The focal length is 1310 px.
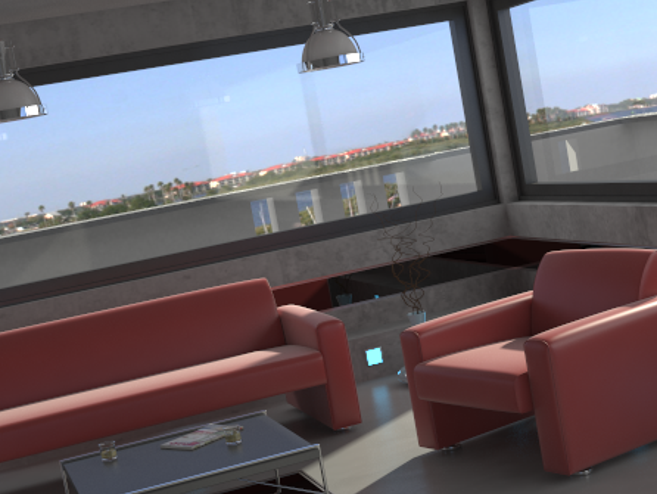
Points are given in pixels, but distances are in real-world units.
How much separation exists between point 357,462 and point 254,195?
9.15 feet

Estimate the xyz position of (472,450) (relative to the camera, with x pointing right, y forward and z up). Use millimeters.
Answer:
(737, 6672, -1042)

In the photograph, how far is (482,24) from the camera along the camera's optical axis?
30.9 feet

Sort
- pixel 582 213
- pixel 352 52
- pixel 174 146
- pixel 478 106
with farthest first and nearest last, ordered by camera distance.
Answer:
pixel 478 106 > pixel 174 146 > pixel 582 213 > pixel 352 52

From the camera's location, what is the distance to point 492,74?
9.45m

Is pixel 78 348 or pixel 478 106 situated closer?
pixel 78 348

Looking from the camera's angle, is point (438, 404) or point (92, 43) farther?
point (92, 43)

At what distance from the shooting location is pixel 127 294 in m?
8.74

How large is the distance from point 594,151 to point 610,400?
115 inches

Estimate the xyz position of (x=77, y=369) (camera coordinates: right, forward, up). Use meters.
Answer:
(-1.49, 7.78, -0.72)

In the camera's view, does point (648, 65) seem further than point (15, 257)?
No

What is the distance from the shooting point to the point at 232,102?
356 inches

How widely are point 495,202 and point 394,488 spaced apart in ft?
12.3

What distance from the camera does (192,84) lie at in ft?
29.4

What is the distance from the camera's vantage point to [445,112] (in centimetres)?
952

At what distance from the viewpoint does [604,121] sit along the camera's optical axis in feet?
27.2

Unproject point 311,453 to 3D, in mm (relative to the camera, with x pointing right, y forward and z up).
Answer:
(-71, 5548, -876)

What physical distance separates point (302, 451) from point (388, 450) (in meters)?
1.50

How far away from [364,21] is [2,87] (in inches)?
125

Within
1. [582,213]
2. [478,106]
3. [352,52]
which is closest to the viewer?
[352,52]

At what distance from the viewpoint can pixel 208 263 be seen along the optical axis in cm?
897

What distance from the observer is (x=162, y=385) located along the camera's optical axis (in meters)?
7.18

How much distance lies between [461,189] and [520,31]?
1229 mm
